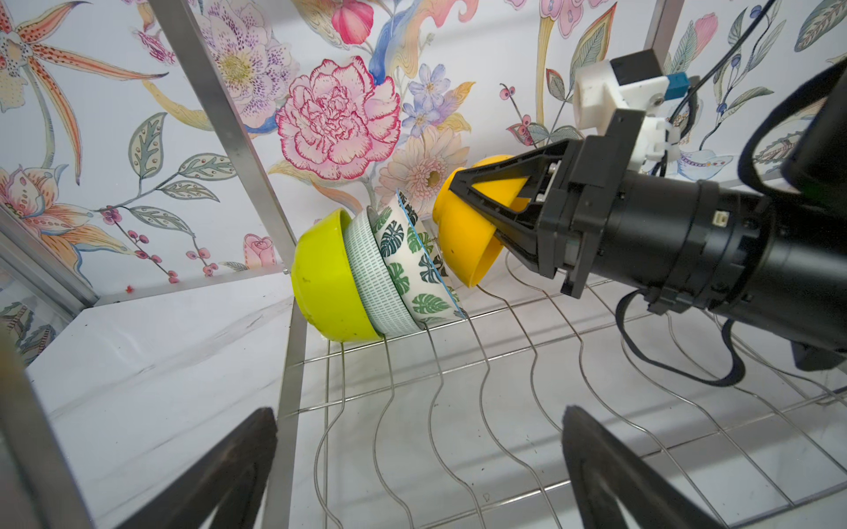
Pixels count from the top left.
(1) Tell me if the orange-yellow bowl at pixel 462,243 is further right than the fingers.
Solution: Yes
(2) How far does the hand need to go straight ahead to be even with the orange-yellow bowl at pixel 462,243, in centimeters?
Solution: 14 centimeters
